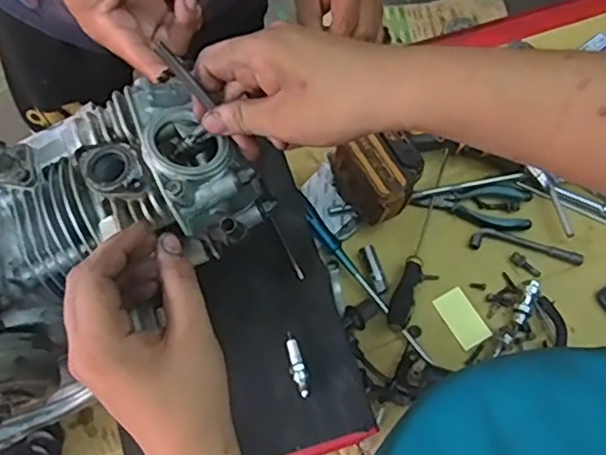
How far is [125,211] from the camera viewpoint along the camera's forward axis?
0.417 m

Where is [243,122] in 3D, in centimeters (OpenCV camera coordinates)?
(-3.8, -6.8, 39.7)

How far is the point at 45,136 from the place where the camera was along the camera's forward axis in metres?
0.455

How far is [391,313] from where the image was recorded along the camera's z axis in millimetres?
763

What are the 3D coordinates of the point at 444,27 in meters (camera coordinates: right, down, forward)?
(0.416, -0.588, 1.813)

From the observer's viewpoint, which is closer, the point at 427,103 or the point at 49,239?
the point at 427,103

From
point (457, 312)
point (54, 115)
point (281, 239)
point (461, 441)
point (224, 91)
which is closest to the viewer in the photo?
point (461, 441)

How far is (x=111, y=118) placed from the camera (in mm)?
435

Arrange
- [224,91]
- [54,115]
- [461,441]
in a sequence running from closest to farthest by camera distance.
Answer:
[461,441] < [224,91] < [54,115]

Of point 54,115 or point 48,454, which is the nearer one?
point 48,454

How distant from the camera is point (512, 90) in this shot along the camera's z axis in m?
0.352

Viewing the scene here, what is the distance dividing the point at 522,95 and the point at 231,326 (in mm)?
375

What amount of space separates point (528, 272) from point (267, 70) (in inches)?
22.02

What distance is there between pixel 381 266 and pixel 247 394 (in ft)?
0.930

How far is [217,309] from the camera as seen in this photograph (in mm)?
624

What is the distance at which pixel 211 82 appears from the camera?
15.88 inches

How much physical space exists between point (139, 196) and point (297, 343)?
23.9 cm

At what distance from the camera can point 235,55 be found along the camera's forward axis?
0.377 m

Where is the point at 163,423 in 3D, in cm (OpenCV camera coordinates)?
(-7.7, 10.8, 33.8)

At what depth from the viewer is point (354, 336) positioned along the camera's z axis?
74.6 cm

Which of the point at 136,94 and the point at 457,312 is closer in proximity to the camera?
the point at 136,94

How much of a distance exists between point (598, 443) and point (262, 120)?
0.253 meters

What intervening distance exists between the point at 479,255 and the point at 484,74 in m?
0.494
